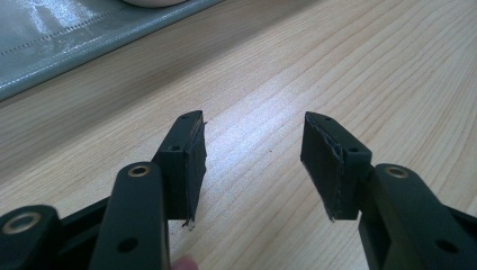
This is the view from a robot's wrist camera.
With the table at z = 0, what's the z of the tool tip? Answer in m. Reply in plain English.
The tool tip's height over the table is 0.036 metres.

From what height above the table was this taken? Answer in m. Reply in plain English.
The camera is 0.129 metres above the table.

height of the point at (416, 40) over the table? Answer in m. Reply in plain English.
The point at (416, 40) is 0.000 metres above the table.

